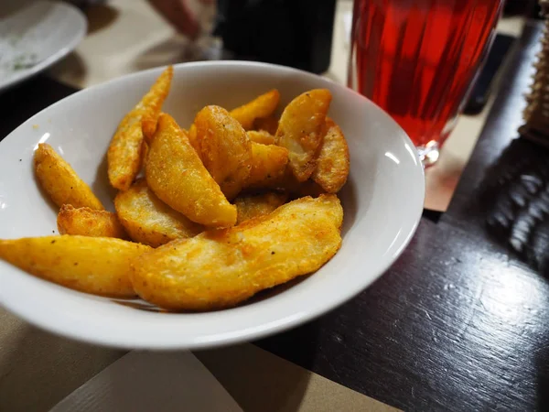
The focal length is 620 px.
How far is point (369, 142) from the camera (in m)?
0.313
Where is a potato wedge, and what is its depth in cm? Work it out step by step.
Location: (241, 257)
Edge pixels: (136, 290), (341, 221)
Apparent span = √((341 - 136)² + (290 - 221)²) = 216 px
True span ≈ 8.5 cm
Depth = focal length · true span / apparent span = 620 · 8.5 / 216 = 24.4 cm
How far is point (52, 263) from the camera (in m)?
0.241
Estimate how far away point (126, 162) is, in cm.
30.0
